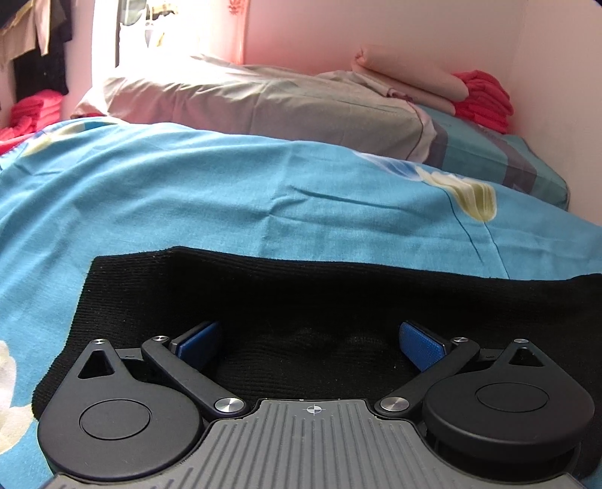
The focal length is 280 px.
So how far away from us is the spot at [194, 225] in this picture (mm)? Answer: The image puts the spot at [194, 225] at a depth of 201 mm.
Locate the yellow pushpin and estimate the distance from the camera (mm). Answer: I don't see a yellow pushpin.
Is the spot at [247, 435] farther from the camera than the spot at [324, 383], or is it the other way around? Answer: In terms of distance to the camera, between the spot at [247, 435] and the spot at [324, 383] the larger belongs to the spot at [324, 383].
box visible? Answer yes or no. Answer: No.
